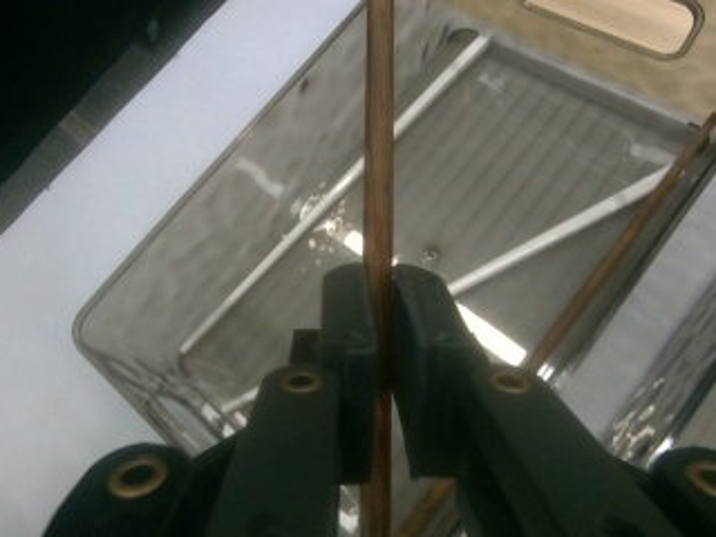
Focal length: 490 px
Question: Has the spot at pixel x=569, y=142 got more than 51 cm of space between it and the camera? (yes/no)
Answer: No.

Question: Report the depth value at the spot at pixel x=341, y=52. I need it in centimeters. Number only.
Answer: 21.8

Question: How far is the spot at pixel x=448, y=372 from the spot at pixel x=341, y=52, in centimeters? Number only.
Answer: 18.5

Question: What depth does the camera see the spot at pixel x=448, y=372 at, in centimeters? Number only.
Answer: 7.4

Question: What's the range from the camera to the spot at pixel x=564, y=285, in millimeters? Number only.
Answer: 231

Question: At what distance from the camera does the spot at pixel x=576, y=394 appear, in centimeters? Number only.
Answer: 21.6

